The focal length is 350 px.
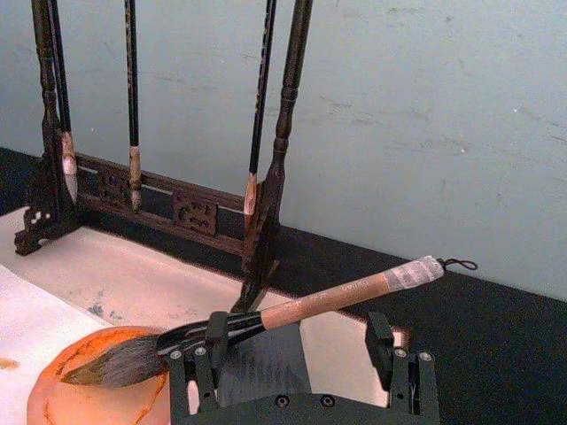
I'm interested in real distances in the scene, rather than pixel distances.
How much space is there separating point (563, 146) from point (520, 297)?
0.177 metres

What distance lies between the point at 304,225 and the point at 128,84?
11.59 inches

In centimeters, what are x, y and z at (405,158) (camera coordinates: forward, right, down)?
(42.6, 15.2, -6.6)

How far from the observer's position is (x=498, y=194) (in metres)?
0.406

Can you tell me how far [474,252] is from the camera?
0.440 meters

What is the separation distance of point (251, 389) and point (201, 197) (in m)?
0.180

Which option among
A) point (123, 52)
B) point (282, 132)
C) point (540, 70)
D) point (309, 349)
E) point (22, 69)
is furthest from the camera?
point (22, 69)

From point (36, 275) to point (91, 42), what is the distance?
35.9 centimetres

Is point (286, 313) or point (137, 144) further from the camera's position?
point (137, 144)

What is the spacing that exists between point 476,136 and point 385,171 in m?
0.106

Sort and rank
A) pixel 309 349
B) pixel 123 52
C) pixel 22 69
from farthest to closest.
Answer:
1. pixel 22 69
2. pixel 123 52
3. pixel 309 349

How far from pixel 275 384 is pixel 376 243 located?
0.994 ft

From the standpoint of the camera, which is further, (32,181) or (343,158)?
(343,158)

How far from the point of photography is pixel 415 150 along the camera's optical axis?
0.418 metres

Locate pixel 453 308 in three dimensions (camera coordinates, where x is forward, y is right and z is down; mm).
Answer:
(380, 188, 105)

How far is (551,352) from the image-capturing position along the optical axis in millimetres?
336

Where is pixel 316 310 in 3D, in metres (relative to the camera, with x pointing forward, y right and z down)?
(0.218, 0.022, 0.061)

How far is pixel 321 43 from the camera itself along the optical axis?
0.409m

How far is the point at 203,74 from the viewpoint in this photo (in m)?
0.474

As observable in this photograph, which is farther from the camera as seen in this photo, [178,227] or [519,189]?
[519,189]

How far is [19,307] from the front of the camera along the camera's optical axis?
30.3 cm

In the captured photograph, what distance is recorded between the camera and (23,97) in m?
0.601

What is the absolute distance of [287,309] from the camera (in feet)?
0.724
